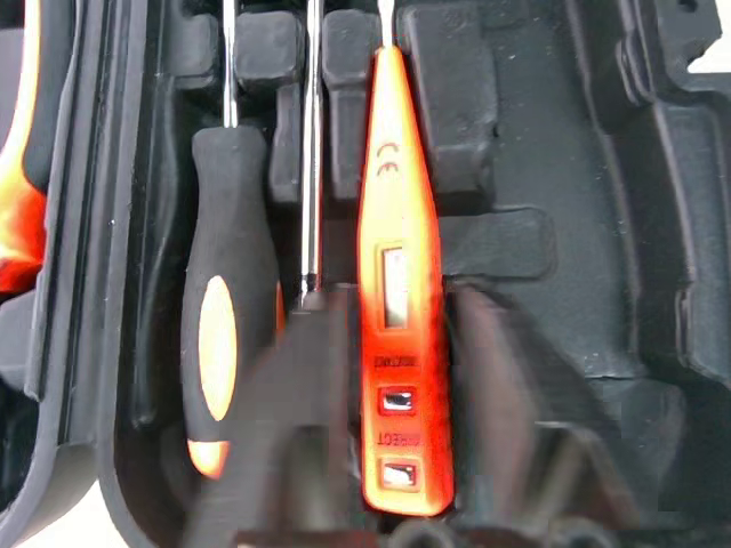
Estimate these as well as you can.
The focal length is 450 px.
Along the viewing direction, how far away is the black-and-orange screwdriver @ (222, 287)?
The black-and-orange screwdriver @ (222, 287) appears at a camera distance of 98 millimeters.
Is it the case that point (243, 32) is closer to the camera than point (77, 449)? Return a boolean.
False
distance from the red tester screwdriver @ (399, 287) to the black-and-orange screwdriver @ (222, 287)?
The 3D distance between the red tester screwdriver @ (399, 287) and the black-and-orange screwdriver @ (222, 287) comes to 39 millimeters.
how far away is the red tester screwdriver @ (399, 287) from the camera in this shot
Relative to the camera, the red tester screwdriver @ (399, 287) sits at a depth of 92 millimeters.
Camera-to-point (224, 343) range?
Along the camera's viewing axis, point (224, 343) is 95 millimeters out.
